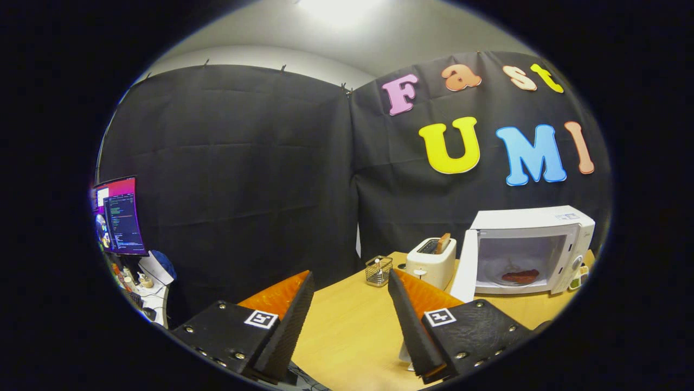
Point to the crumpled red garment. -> not found
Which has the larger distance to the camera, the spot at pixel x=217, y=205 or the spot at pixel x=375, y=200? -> the spot at pixel x=375, y=200
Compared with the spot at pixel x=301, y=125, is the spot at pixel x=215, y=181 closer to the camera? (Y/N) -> Y
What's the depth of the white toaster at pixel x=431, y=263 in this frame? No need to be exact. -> 39 cm
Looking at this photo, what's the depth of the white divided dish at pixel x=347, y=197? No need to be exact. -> no white divided dish visible
